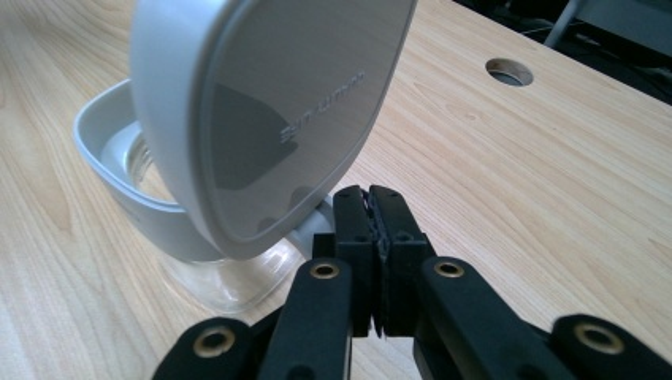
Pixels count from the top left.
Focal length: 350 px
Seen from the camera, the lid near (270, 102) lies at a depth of 66 millimetres.
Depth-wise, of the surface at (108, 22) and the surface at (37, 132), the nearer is the surface at (37, 132).
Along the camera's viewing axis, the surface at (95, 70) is 303 millimetres out.
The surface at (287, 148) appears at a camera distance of 84 millimetres.
